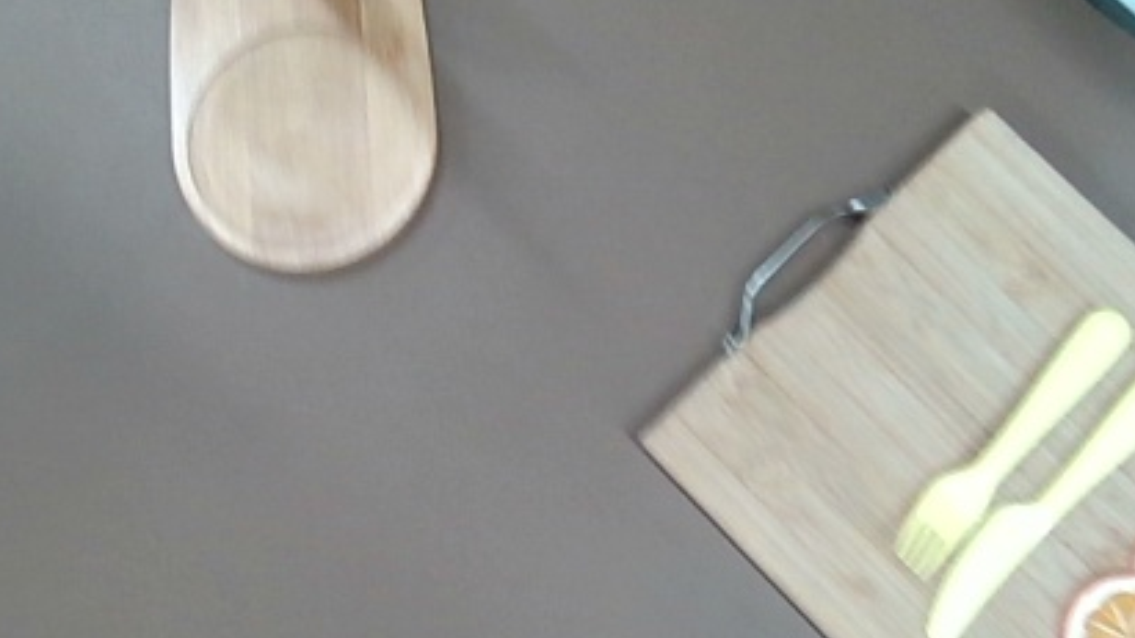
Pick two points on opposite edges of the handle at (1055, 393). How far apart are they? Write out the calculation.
True size ≈ 9.9 cm
Edges: (990, 472), (1121, 315)
Apparent size = √((1121 − 990)² + (472 − 315)²) = 204 px
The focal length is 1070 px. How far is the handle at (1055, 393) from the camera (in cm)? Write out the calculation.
Distance from the camera = focal length × true size / apparent size = 1070 × 9.9 / 204 = 51.9 cm
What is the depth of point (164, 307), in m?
0.556
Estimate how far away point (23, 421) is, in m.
0.553
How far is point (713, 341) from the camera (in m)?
0.537
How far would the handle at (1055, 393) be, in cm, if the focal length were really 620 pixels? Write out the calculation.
Distance from the camera = focal length × true size / apparent size = 620 × 9.9 / 204 = 30.1 cm
